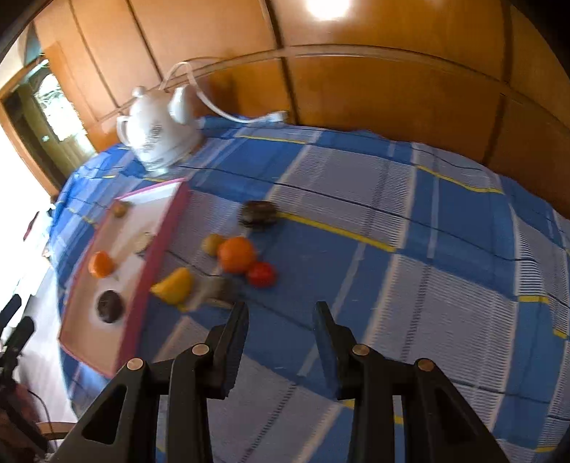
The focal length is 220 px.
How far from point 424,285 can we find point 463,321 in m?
0.060

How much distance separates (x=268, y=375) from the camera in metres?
0.167

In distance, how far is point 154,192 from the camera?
0.347m

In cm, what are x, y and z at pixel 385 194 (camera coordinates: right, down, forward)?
(13.0, -4.9, 26.8)

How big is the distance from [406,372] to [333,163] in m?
0.304

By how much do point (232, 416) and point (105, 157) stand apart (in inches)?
40.70

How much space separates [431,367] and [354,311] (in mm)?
136

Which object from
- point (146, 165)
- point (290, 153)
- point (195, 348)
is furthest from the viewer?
point (146, 165)

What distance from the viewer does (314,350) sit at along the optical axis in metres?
0.176

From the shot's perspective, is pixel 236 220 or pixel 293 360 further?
pixel 236 220

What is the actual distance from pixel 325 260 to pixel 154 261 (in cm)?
21.0

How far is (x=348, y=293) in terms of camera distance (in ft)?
0.668

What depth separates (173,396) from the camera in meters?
0.046

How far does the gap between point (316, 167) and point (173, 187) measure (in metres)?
0.234

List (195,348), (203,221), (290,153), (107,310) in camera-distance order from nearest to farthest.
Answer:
1. (195,348)
2. (107,310)
3. (203,221)
4. (290,153)

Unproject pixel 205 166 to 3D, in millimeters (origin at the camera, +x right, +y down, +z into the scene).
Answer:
(-148, -125, 388)

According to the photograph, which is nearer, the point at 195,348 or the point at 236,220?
the point at 195,348

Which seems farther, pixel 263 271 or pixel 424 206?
pixel 424 206

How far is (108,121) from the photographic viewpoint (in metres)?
0.734

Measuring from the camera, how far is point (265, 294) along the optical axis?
0.218 metres

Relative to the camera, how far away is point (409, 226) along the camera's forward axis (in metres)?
0.233

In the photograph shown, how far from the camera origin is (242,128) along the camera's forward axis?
458 mm

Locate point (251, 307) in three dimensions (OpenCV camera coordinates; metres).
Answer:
(-0.033, 0.075, 0.212)
